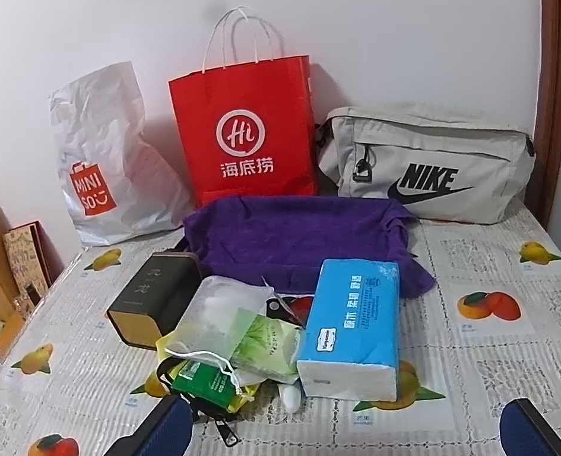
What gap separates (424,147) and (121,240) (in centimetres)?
57.7

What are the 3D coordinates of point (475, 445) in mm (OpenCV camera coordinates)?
(165, 185, 241)

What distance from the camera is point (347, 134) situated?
1.964 feet

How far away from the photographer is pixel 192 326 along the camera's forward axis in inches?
13.90

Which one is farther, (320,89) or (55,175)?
(55,175)

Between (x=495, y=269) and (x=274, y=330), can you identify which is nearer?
(x=274, y=330)

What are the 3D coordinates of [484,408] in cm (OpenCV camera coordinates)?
(18.8, 16.5, 27.0)

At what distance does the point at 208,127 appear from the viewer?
2.057 feet

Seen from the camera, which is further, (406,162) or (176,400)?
(406,162)

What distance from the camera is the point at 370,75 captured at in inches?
26.20

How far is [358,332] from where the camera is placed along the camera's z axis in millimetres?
316

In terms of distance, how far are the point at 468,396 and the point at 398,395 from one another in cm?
7.0

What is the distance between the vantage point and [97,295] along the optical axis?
550 millimetres

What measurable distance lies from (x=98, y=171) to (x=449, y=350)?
1.978 feet

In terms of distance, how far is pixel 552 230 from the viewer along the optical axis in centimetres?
67.1

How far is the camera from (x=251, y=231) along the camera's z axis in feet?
2.04

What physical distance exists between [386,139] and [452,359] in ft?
1.21

